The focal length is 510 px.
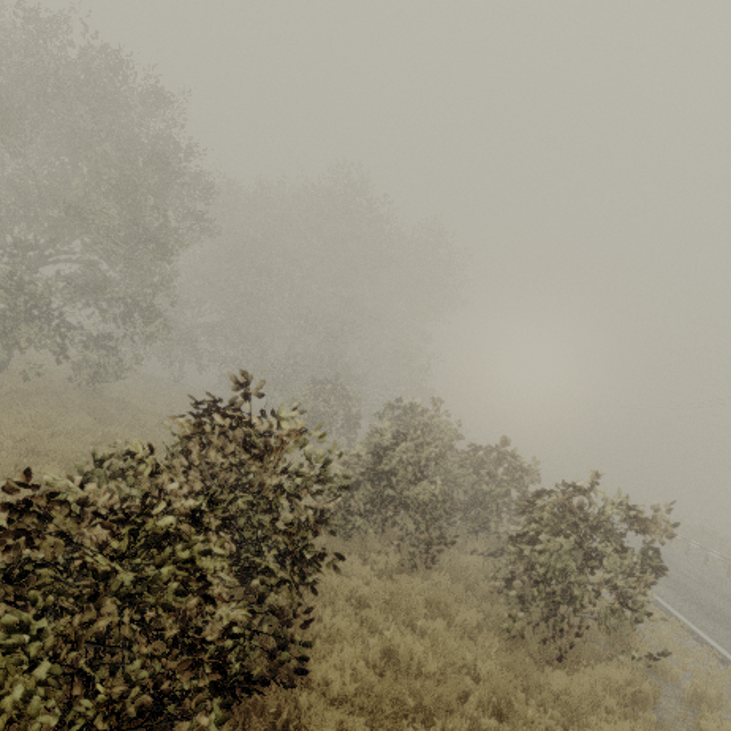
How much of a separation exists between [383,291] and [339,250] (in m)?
7.07

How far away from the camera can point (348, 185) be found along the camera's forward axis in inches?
1274

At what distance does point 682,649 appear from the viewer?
10256 millimetres

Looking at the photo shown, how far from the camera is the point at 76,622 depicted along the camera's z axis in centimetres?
307

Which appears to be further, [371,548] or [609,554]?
[371,548]

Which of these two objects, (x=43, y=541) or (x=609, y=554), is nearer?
(x=43, y=541)

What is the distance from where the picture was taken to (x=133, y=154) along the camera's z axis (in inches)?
675

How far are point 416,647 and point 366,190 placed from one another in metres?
30.6

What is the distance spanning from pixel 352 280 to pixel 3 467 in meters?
24.9

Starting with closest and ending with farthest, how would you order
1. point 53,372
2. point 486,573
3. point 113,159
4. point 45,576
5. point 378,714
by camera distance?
point 45,576 → point 378,714 → point 486,573 → point 113,159 → point 53,372

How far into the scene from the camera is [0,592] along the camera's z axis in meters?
3.24

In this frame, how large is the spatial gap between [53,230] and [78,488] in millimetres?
16912

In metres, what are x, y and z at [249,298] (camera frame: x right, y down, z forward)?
(-6.96, -4.10, 30.67)

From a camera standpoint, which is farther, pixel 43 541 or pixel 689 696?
pixel 689 696

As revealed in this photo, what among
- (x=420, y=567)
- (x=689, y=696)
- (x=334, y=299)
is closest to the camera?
(x=689, y=696)

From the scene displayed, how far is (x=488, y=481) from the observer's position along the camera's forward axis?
1298 cm

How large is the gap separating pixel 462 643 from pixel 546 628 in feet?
7.09

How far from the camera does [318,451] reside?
5.09 m

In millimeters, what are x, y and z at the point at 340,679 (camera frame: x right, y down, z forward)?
(-247, 3295, 5411)

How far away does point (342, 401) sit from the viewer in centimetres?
2313

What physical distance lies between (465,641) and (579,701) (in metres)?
1.55

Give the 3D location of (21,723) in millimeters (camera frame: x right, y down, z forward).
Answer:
(-1863, 1942, 2847)
